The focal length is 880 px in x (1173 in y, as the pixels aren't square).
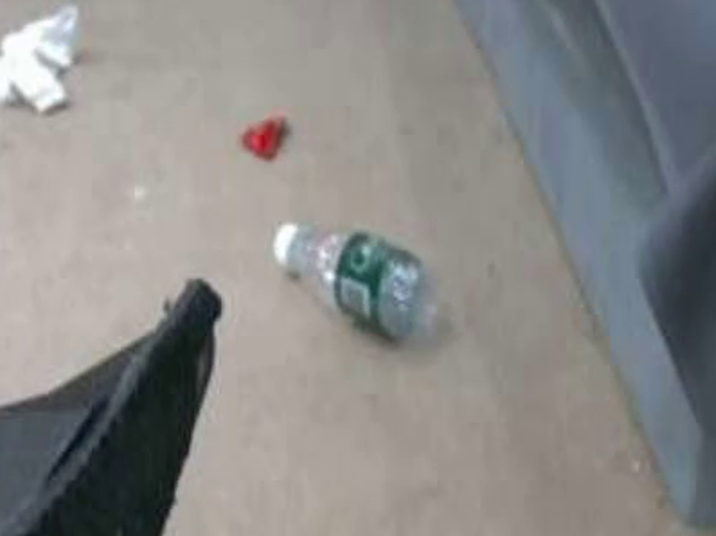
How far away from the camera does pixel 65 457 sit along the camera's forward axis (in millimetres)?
96

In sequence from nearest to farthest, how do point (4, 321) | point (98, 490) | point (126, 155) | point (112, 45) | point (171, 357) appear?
point (98, 490) < point (171, 357) < point (4, 321) < point (126, 155) < point (112, 45)

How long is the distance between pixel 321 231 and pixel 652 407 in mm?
398

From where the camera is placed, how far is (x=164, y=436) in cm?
11.3

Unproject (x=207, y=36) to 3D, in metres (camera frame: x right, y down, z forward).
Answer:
(-0.200, -0.238, 1.298)

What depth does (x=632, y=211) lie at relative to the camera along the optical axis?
62.9cm

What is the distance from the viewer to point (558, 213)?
34.25 inches

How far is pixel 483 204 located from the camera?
0.945 m

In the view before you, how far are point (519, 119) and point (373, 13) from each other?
0.404 m

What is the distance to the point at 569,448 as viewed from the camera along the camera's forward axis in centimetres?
66.6

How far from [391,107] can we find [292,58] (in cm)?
18.4

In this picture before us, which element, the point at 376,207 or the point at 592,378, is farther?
the point at 376,207

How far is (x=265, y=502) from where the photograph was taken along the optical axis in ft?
2.127

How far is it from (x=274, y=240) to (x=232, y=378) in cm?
18.0

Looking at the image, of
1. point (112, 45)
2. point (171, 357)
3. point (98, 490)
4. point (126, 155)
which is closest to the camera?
point (98, 490)

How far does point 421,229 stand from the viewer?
0.914 metres

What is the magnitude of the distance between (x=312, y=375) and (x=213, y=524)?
0.149 metres

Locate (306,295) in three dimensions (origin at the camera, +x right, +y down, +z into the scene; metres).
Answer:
(-0.044, 0.020, 0.841)

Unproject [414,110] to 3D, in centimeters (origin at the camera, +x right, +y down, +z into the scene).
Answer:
(7.4, -14.7, 111.9)

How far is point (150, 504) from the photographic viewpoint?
0.357 ft

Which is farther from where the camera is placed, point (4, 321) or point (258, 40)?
point (258, 40)

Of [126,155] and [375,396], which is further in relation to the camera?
[126,155]

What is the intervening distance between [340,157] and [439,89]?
7.71 inches
